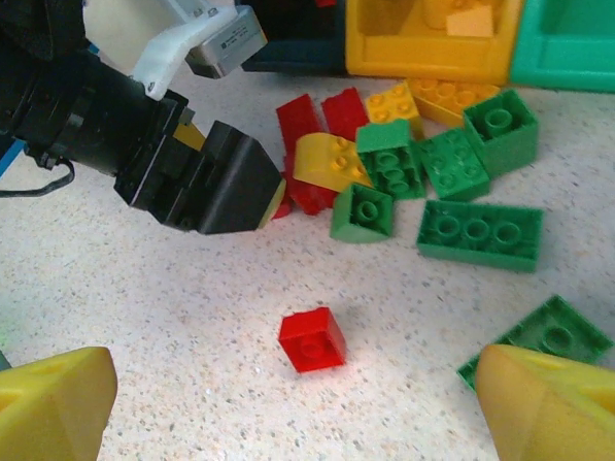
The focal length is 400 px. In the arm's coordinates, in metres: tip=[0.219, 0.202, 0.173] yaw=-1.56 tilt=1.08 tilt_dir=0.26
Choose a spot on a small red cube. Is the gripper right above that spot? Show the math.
Small red cube: pixel (311, 337)
Spot straight below the gripper: (421, 425)
Error right in the image ≈ -0.051 m
Error up in the image ≈ 0.047 m
Image right, in the arm's axes = (cos(yaw), sin(yaw)) = (cos(-1.56), sin(-1.56)) = (0.011, -1.000)
Image up, in the arm's axes = (-sin(yaw), cos(yaw)) = (1.000, 0.011)
Move = error right × image right + error up × image up = -0.051 × (0.011, -1.000) + 0.047 × (1.000, 0.011) = (0.046, 0.052) m
New position = tip + move = (0.219, 0.202) + (0.046, 0.052) = (0.265, 0.254) m
Distance to move = √(0.046² + 0.052²) = 0.069 m
Lined up (within 0.02 m)? 0.069 ≥ 0.02, so no
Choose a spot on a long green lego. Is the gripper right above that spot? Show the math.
Long green lego: pixel (499, 236)
Spot straight below the gripper: (421, 425)
Error right in the image ≈ 0.063 m
Error up in the image ≈ 0.091 m
Image right, in the arm's axes = (cos(yaw), sin(yaw)) = (cos(-1.56), sin(-1.56)) = (0.011, -1.000)
Image up, in the arm's axes = (-sin(yaw), cos(yaw)) = (1.000, 0.011)
Move = error right × image right + error up × image up = 0.063 × (0.011, -1.000) + 0.091 × (1.000, 0.011) = (0.092, -0.062) m
New position = tip + move = (0.219, 0.202) + (0.092, -0.062) = (0.311, 0.140) m
Distance to move = √(0.092² + (-0.062)²) = 0.111 m
Lined up (within 0.02 m)? 0.111 ≥ 0.02, so no
